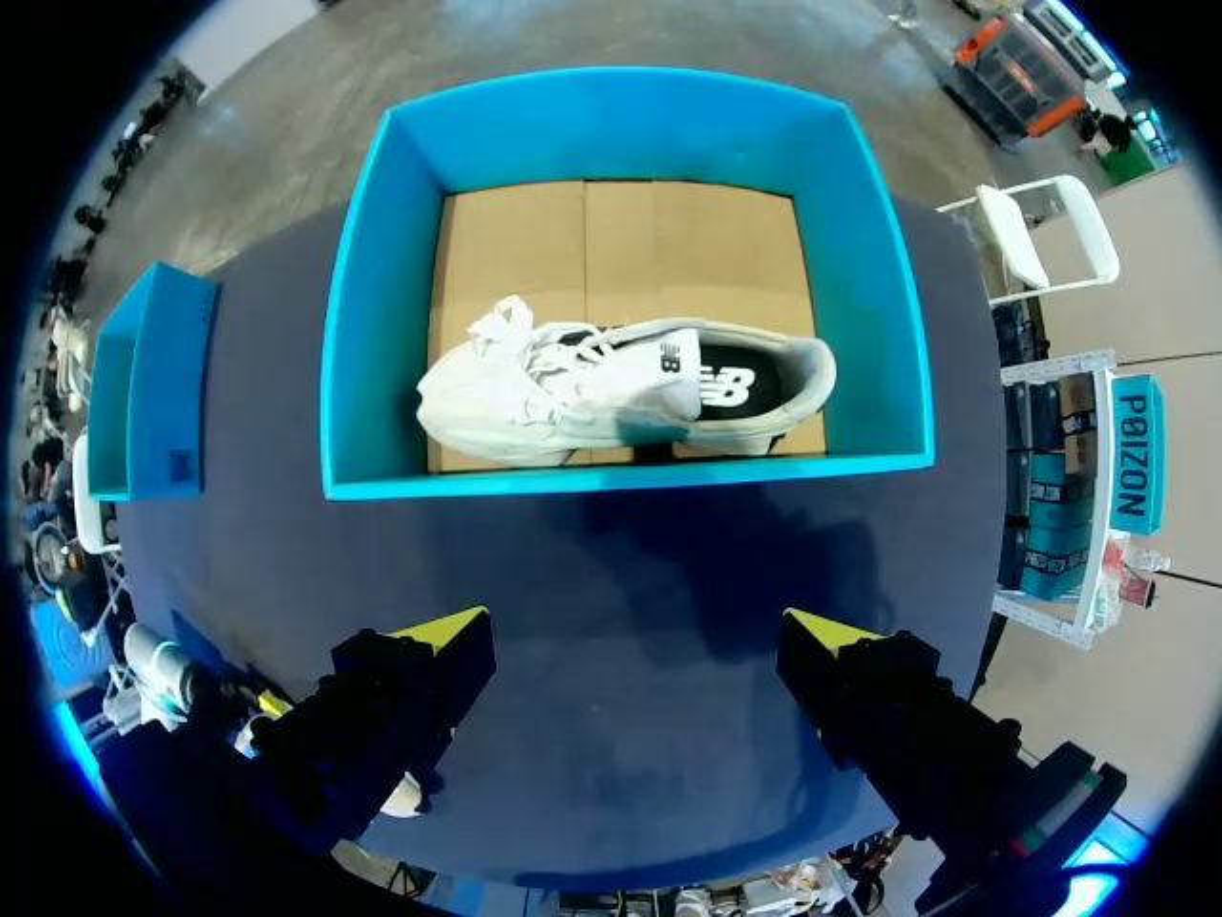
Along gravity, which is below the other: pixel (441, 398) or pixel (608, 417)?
Pixel (441, 398).
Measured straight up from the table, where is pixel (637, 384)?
10.9 centimeters.
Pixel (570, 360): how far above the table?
9.2 centimeters.
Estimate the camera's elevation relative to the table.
33.2 centimeters.
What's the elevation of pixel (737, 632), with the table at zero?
0.0 centimeters.
